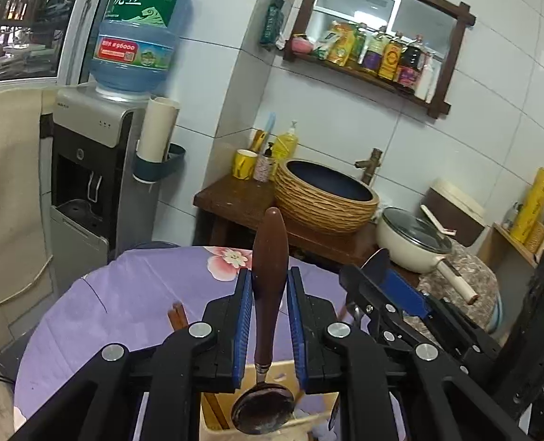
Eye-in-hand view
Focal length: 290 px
[request] How far is pixel (x=340, y=108) to the wooden-handled spoon at (x=269, y=285) (mm)?
[reply] 1183
[request] How far away does the wooden-handled spoon at (x=269, y=285) sit from the point where this was shot (mm)?
[reply] 116
[request] What's the z-distance of pixel (x=78, y=175) from the camera (mm)?
[reply] 777
[request] Find the distance between pixel (x=319, y=61) and the camera. Measure in mm.
[reply] 1007
[request] distance camera pixel (x=340, y=108)
Measure in mm.
[reply] 1146
[request] Distance of pixel (x=102, y=255) relative to pixel (x=319, y=61) (mm)?
[reply] 1074
